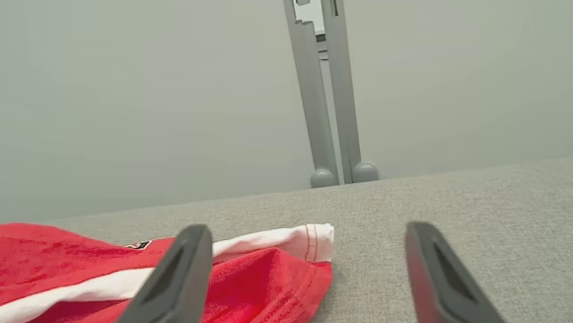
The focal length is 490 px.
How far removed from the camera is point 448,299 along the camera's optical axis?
3.32 inches

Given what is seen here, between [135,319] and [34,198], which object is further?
[34,198]

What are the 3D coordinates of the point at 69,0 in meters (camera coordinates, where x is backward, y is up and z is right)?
(-0.721, 0.231, -0.312)

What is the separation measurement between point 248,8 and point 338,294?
0.504 meters

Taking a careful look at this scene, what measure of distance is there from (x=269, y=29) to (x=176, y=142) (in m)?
0.238

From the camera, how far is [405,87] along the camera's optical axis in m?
0.725

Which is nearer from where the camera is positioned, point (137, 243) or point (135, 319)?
point (135, 319)

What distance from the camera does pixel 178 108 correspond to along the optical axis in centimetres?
77.2

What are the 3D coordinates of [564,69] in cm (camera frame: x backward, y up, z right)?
(-68.3, 12.7, 38.9)

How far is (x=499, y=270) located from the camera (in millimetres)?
301

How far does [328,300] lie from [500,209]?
0.531 ft

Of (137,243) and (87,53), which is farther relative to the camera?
(87,53)

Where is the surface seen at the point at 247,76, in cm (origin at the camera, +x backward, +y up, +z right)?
(-74.1, 12.5, -5.7)

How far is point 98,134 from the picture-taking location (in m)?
0.805

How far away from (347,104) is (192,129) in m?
0.247

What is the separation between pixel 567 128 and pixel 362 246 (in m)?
0.525

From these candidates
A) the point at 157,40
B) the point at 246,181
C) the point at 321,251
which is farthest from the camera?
the point at 246,181

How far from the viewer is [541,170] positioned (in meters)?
0.423

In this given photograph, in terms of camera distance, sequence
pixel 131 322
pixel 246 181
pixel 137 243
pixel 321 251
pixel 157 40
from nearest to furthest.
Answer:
pixel 131 322 → pixel 321 251 → pixel 137 243 → pixel 157 40 → pixel 246 181

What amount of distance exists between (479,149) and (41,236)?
630 mm

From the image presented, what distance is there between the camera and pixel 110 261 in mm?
316

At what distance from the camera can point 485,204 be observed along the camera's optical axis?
379mm

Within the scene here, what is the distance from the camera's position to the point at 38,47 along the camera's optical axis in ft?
2.476
